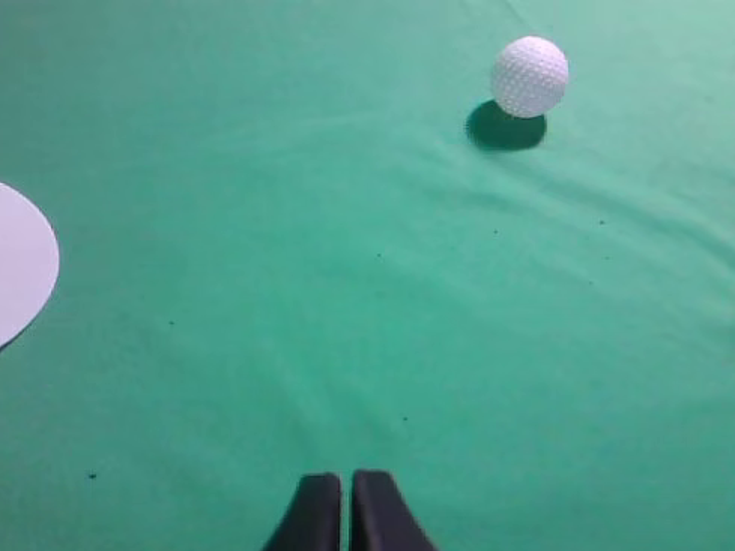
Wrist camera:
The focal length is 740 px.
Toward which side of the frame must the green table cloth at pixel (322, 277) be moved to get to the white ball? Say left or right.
right
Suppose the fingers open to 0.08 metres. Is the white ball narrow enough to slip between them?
Yes
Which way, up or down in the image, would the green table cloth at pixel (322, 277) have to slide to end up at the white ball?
up
